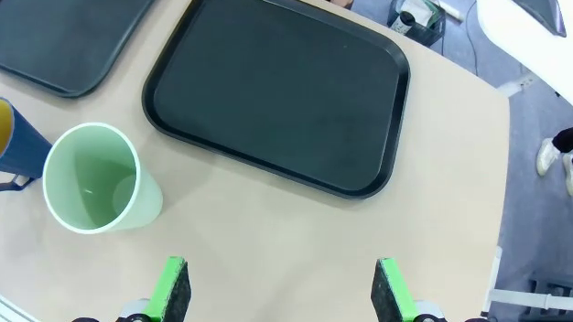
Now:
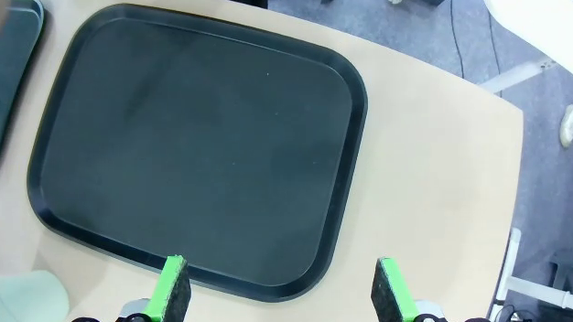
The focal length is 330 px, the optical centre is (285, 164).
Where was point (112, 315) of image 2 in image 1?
[206, 216]
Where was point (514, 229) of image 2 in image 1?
[497, 246]
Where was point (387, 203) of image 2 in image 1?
[424, 141]
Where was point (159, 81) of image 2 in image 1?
[268, 38]
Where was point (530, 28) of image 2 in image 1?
[512, 45]
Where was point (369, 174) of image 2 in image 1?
[411, 120]
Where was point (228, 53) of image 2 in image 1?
[318, 29]
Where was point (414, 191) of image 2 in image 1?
[440, 136]
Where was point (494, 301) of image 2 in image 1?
[480, 312]
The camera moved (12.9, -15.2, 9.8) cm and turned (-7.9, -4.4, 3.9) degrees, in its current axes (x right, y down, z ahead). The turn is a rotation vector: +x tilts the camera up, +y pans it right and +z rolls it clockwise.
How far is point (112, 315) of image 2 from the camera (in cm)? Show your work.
Match in image 1: (206, 216)
Lens distortion: too large to triangulate
Estimated depth ≈ 30.2 cm
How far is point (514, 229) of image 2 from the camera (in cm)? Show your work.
Match in image 1: (497, 246)
Lens distortion: too large to triangulate
Estimated depth ≈ 125.4 cm
